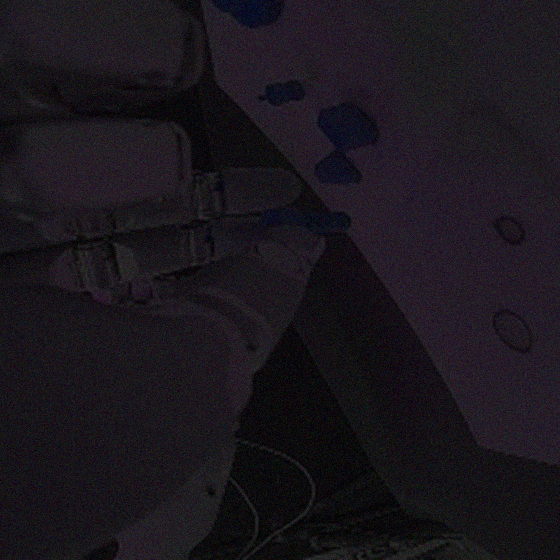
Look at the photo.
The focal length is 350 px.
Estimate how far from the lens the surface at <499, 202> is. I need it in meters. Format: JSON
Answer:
{"result_m": 0.135}
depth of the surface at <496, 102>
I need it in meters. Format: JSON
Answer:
{"result_m": 0.113}
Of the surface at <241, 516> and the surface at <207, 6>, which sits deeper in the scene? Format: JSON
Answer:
{"result": "surface at <241, 516>"}
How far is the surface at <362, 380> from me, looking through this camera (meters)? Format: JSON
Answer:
{"result_m": 0.439}
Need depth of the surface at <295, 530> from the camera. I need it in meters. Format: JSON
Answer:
{"result_m": 0.577}
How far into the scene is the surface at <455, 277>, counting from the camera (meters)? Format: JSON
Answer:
{"result_m": 0.183}
